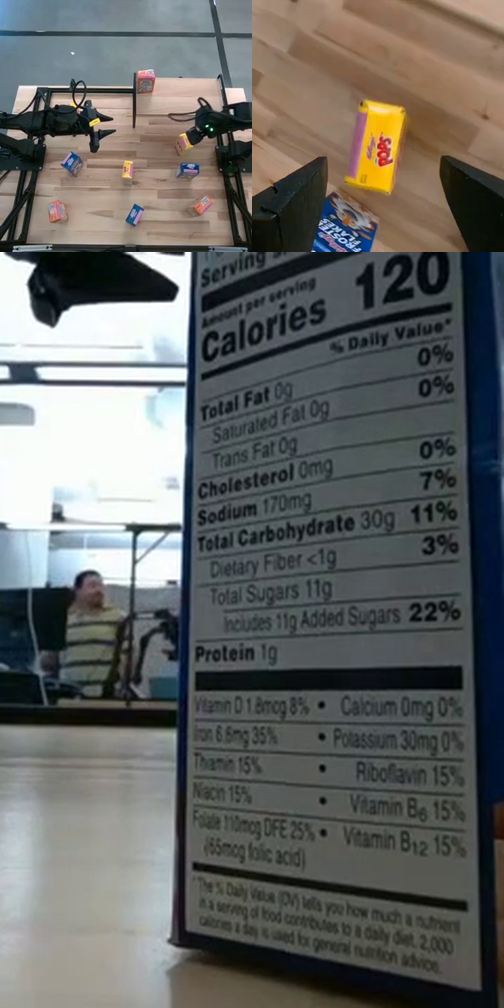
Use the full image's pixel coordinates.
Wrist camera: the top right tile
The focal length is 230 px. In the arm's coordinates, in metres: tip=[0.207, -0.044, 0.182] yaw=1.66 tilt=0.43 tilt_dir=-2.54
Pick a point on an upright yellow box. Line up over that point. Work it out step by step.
Upright yellow box: pixel (377, 146)
Spot straight below the gripper: (399, 150)
Gap right in the image ≈ -0.017 m
Gap up in the image ≈ 0.003 m
Image right, in the arm's axes = (cos(yaw), sin(yaw)) = (cos(1.66), sin(1.66)) = (-0.089, 0.996)
Image up, in the arm's axes = (-sin(yaw), cos(yaw)) = (-0.996, -0.089)
Move = gap right × image right + gap up × image up = -0.017 × (-0.089, 0.996) + 0.003 × (-0.996, -0.089) = (-0.001, -0.017) m
New position = tip + move = (0.207, -0.044) + (-0.001, -0.017) = (0.206, -0.061) m
Distance to move = √((-0.001)² + (-0.017)²) = 0.017 m
Lined up before moving (within 0.02 m)? 0.017 < 0.02, so yes
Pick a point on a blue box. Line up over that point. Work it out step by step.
Blue box: pixel (349, 227)
Spot straight below the gripper: (399, 150)
Gap right in the image ≈ -0.056 m
Gap up in the image ≈ -0.090 m
Image right, in the arm's axes = (cos(yaw), sin(yaw)) = (cos(1.66), sin(1.66)) = (-0.089, 0.996)
Image up, in the arm's axes = (-sin(yaw), cos(yaw)) = (-0.996, -0.089)
Move = gap right × image right + gap up × image up = -0.056 × (-0.089, 0.996) + (-0.090) × (-0.996, -0.089) = (0.095, -0.048) m
New position = tip + move = (0.207, -0.044) + (0.095, -0.048) = (0.302, -0.092) m
Distance to move = √(0.095² + (-0.048)²) = 0.106 m
Lined up before moving (within 0.02 m)? 0.106 ≥ 0.02, so no
